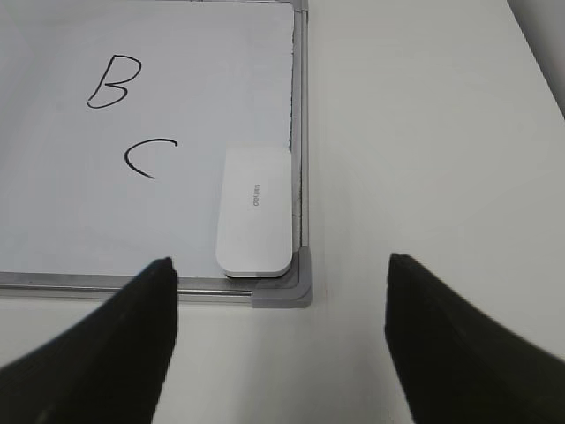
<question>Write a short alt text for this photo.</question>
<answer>A framed whiteboard with handwritten marks and a white rounded block on it lies on a pale surface, seen from above a gripper.</answer>
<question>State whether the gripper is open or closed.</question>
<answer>The gripper is open, with a clear gap between its two dark fingers.</answer>
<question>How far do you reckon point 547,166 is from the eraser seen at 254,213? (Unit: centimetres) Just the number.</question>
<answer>29.7</answer>
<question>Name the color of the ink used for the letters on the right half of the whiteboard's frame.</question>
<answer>The letters are on the white board surface, not the frame.</answer>
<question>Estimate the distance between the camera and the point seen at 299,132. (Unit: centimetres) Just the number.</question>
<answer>45.6</answer>
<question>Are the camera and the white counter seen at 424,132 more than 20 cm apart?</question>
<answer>Yep</answer>
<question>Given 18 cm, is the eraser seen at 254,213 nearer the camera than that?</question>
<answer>Nope</answer>
